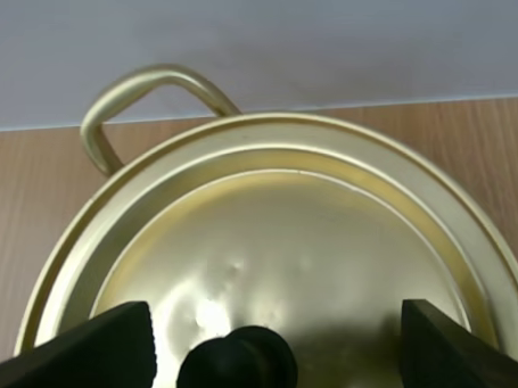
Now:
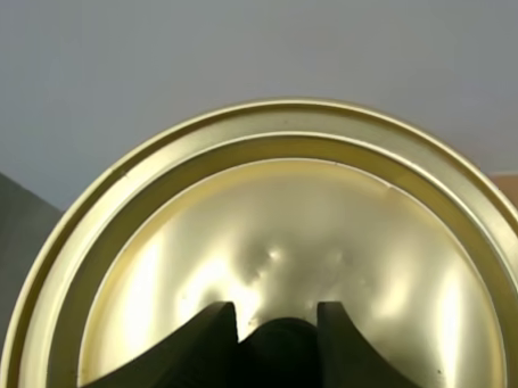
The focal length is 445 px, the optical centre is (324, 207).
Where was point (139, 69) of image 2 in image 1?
out of view
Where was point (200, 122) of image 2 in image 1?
moved
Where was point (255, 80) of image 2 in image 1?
out of view
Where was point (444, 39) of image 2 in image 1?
out of view
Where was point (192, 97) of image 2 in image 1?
out of view
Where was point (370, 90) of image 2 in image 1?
out of view
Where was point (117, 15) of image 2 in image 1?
out of view
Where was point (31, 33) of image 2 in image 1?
out of view
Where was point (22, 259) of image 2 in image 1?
out of view
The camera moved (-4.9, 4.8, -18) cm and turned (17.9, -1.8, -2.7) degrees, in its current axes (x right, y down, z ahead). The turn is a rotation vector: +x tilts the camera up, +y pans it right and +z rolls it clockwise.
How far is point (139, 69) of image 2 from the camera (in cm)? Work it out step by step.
Same point in image 1: out of view, so can't triangulate
Depth ≈ 31.8 cm
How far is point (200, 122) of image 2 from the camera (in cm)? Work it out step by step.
Same point in image 1: it moved, so can't triangulate
Depth ≈ 16.0 cm
